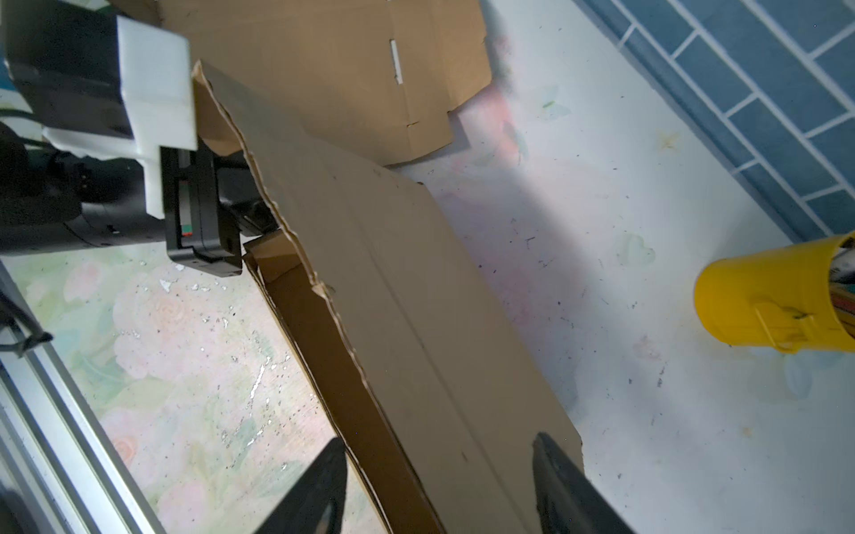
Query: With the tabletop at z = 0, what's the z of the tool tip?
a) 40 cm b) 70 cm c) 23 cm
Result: c
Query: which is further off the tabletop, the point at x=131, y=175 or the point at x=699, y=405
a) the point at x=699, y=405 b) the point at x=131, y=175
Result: b
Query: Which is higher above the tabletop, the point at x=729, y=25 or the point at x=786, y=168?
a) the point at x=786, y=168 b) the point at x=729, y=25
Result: b
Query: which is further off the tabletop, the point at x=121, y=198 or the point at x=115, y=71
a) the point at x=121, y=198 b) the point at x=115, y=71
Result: b
